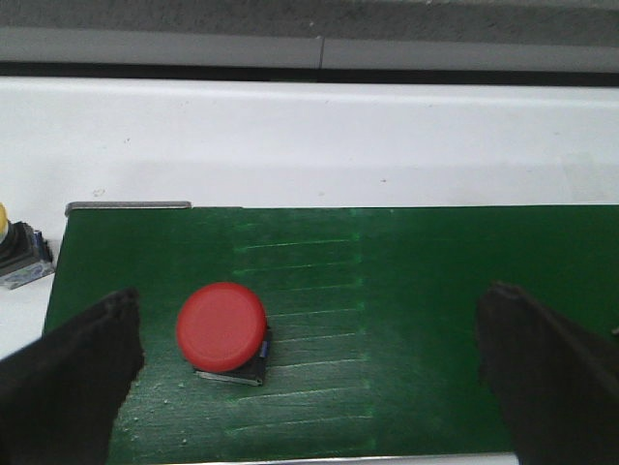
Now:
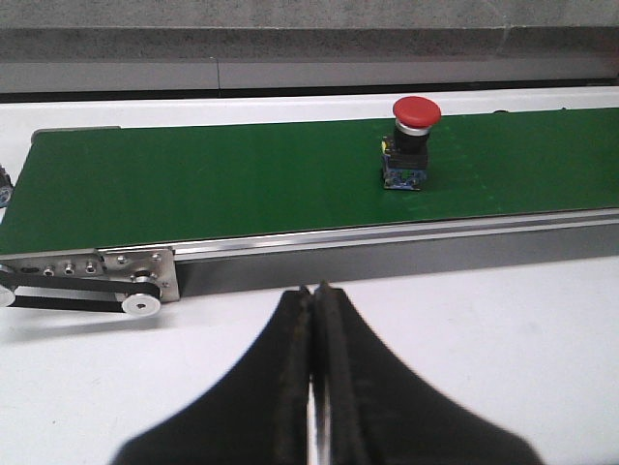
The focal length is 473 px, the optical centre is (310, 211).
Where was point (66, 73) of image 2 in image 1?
[111, 44]
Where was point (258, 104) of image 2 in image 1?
[375, 99]
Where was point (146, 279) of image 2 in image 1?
out of view
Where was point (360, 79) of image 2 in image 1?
[530, 69]
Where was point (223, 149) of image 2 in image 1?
[340, 262]
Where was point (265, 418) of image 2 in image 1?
on the gripper
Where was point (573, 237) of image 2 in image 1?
out of view
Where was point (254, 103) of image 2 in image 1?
[369, 96]
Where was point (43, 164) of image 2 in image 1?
[82, 275]
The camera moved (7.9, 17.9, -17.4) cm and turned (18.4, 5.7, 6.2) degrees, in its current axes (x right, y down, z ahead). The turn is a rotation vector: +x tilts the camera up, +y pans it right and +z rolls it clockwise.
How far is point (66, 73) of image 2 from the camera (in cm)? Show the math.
Match in image 1: (111, 44)
Lens distortion: small
Without the rotation = (111, 44) rotated by (-18.4, -5.7, -6.2) degrees = (56, 223)
Disparity in y = 223 - 73 = 150 px
Pixels from centre = 223 - 211 = 12 px
Depth = (focal length × move down - pixels from centre × move ahead) / disparity = (473 × 17.9 - 12 × (-17.4)) / 150 = (8466.7 - (-208.8)) / 150 = 8675.5 / 150 = 57.8 cm
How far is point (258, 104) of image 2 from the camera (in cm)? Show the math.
Match in image 1: (375, 99)
Lens distortion: small
Without the rotation = (375, 99) rotated by (-18.4, -5.7, -6.2) degrees = (322, 250)
Disparity in y = 250 - 104 = 146 px
Pixels from centre = 250 - 211 = 39 px
Depth = (focal length × move down - pixels from centre × move ahead) / disparity = (473 × 17.9 - 39 × (-17.4)) / 146 = (8466.7 - (-678.6)) / 146 = 9145.3 / 146 = 62.6 cm
